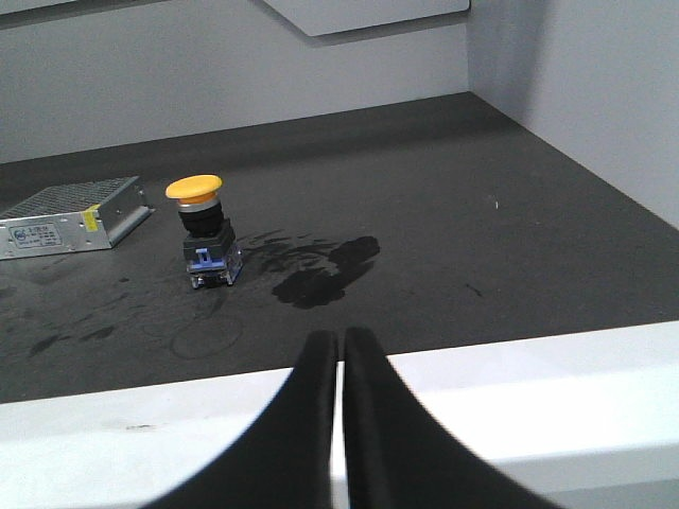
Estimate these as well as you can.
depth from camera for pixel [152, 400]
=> 24.6 centimeters
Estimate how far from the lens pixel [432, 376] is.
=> 22.9 centimeters
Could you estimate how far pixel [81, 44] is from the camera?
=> 86.7 centimeters
